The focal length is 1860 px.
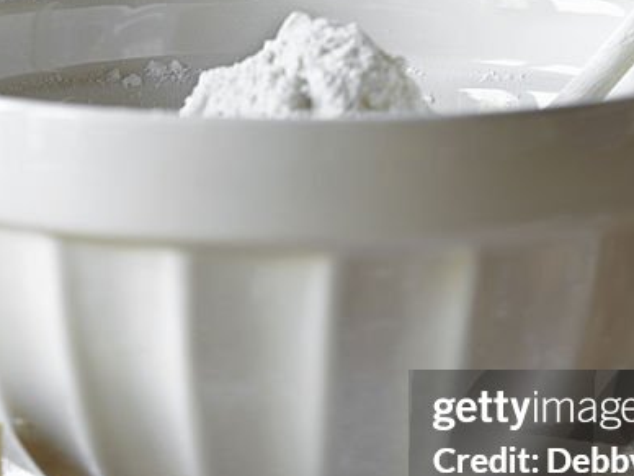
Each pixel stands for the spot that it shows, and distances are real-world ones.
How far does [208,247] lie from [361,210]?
5 cm

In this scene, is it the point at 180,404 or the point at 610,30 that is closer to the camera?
the point at 180,404

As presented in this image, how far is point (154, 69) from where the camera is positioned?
734mm

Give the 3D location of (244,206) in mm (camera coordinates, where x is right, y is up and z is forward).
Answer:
(-20, 9, 523)

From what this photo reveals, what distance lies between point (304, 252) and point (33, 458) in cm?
14

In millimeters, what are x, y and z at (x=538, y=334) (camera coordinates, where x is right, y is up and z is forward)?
(66, -29, 559)

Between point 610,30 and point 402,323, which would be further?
point 610,30

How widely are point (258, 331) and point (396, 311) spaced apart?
0.13ft

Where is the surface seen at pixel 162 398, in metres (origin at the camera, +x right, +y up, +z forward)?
(-0.05, -0.05, 0.56)

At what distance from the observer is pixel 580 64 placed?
28.0 inches

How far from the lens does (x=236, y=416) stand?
21.9 inches

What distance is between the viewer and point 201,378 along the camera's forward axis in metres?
0.55

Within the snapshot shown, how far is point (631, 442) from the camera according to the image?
0.63m

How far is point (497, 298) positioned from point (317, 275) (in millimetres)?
55

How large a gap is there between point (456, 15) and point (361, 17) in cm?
4

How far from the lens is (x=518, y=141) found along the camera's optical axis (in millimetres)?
529

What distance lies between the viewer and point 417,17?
736 mm

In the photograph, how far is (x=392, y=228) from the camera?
53 cm

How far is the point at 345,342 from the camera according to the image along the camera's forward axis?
545 millimetres

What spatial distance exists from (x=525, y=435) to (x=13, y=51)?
0.26 m
